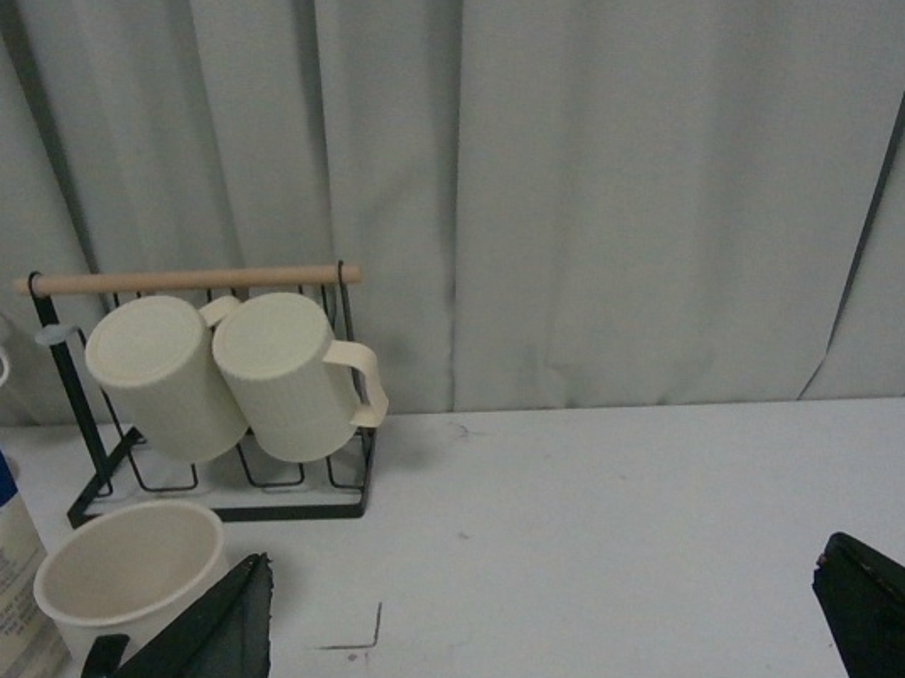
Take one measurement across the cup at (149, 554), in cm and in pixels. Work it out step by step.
True size ≈ 9.2 cm
Opposite edges: (58, 629), (206, 509)
Size in the image = √((206 − 58)² + (629 − 509)²) = 191 px
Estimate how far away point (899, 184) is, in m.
0.495
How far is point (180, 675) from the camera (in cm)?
7.3
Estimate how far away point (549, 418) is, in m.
0.619
